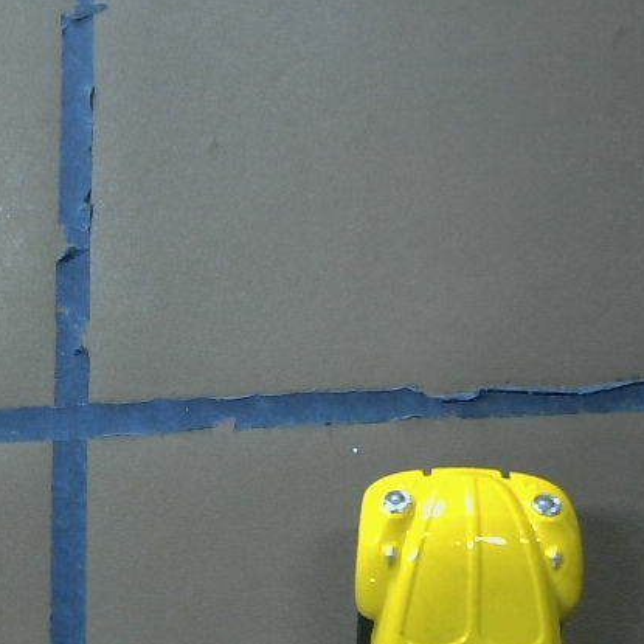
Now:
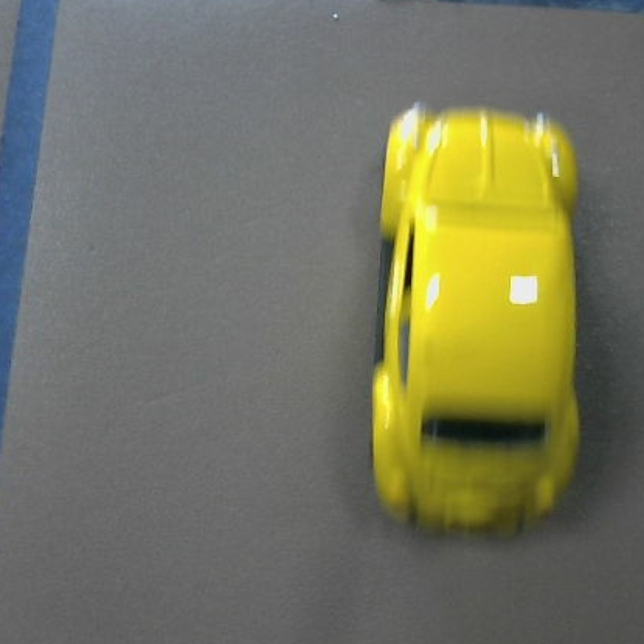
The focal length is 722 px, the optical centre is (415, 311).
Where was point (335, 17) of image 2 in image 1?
[356, 451]
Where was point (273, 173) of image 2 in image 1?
[306, 637]
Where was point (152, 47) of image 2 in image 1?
[179, 504]
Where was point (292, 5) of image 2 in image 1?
[312, 440]
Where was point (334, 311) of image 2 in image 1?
out of view
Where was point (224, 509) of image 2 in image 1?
out of view
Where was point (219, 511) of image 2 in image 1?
out of view
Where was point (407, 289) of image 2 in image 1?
out of view
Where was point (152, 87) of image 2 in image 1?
[183, 550]
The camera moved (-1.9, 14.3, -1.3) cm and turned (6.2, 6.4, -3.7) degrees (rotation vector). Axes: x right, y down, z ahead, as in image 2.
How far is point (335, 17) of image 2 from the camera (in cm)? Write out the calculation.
Match in image 1: (356, 451)
Lens distortion: small
With the camera's turn undone = (356, 451) rotated by (-6.2, -6.4, 3.7) degrees = (259, 530)
Shift in y = 530 - 17 = 513 px
Pixels from centre = 530 - 311 = 219 px
Depth = (focal length * move down - pixels from centre * move ahead) / shift = (722 * 14.3 - 219 * (-1.3)) / 513 = (10324.6 - (-284.7)) / 513 = 10609.3 / 513 = 20.7 cm
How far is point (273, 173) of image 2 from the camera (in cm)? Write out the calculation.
Match in image 1: (306, 637)
Lens distortion: small
With the camera's turn undone = (306, 637) rotated by (-6.2, -6.4, 3.7) degrees = (187, 735)
Shift in y = 735 - 173 = 562 px
Pixels from centre = 735 - 311 = 424 px
Depth = (focal length * move down - pixels from centre * move ahead) / shift = (722 * 14.3 - 424 * (-1.3)) / 562 = (10324.6 - (-551.2)) / 562 = 10875.8 / 562 = 19.4 cm
